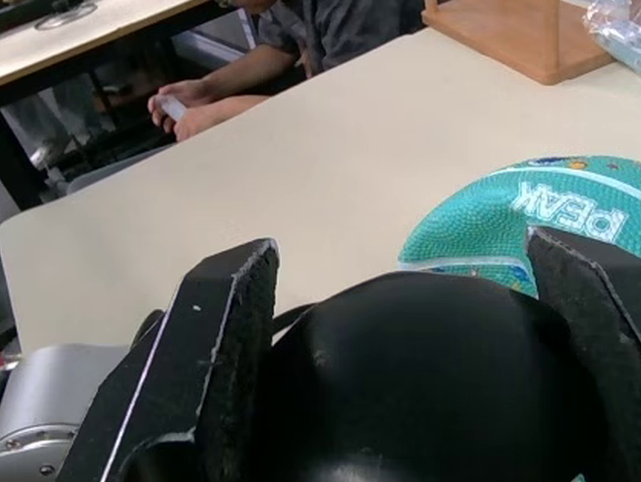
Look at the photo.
Pixel <429, 461> or pixel <635, 14>: which one is farther away from the camera?
A: pixel <635, 14>
B: pixel <429, 461>
A: pixel <635, 14>
At what distance from the camera does pixel <618, 87> appear?
A: 20 cm
B: 63 cm
C: 35 cm
B: 63 cm
Which would the camera see as farther away: pixel <583, 170> or pixel <335, 354>?
A: pixel <335, 354>
B: pixel <583, 170>
B: pixel <583, 170>
How far off is pixel <187, 320> from whoever took this picture?
A: 7 cm
B: 44 cm
C: 13 cm
D: 24 cm
A: 7 cm
What's the 3D distance pixel <429, 461> to pixel <17, 372>?
A: 14 cm
B: 26 cm
B: 26 cm
If I'm looking through this camera, how far away is pixel <17, 372>?
A: 60 cm
B: 28 cm
B: 28 cm
If you stretched a string from pixel <618, 87> straight to pixel <187, 320>, how long would it be?
A: 125 cm
B: 19 cm
C: 36 cm
D: 67 cm
D: 67 cm
